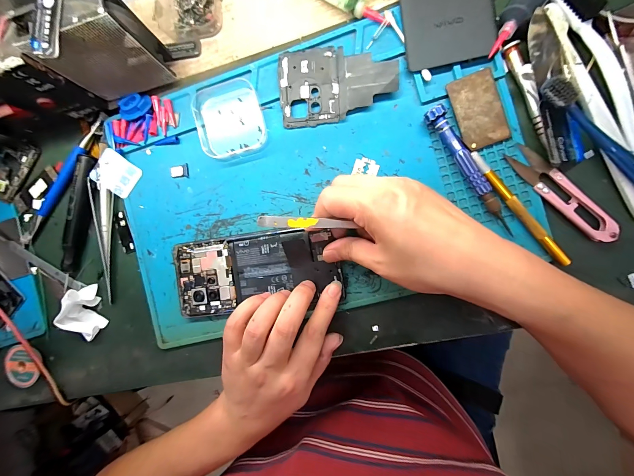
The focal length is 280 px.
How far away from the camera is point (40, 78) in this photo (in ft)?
0.75

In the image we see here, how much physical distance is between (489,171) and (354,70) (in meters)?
0.14

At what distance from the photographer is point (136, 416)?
3.477 ft

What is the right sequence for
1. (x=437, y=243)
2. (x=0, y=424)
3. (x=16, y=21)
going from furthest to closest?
(x=0, y=424)
(x=16, y=21)
(x=437, y=243)

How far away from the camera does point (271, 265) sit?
0.854ft

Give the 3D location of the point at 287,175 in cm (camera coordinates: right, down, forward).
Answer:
(-2.9, -6.0, 26.5)

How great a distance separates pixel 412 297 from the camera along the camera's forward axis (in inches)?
9.69

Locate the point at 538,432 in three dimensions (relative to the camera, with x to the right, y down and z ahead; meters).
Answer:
(0.607, 0.534, 0.758)

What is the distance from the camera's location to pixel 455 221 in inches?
7.01

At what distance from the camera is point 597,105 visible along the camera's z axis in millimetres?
215

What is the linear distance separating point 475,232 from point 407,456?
226mm

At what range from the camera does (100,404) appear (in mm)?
1021

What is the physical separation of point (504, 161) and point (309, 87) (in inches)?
7.21

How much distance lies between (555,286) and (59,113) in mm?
440

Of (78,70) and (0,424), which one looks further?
(0,424)

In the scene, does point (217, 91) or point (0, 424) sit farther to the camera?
point (0, 424)

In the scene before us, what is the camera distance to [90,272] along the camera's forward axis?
30.1cm

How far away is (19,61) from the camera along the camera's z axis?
8.23 inches

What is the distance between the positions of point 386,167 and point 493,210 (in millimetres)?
95

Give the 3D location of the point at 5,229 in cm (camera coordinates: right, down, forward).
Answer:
(-36.1, -1.0, 31.9)

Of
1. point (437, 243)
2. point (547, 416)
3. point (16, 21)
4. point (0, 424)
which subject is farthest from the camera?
point (0, 424)

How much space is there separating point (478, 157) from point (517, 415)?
0.93m

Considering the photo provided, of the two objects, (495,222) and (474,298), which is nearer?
(474,298)
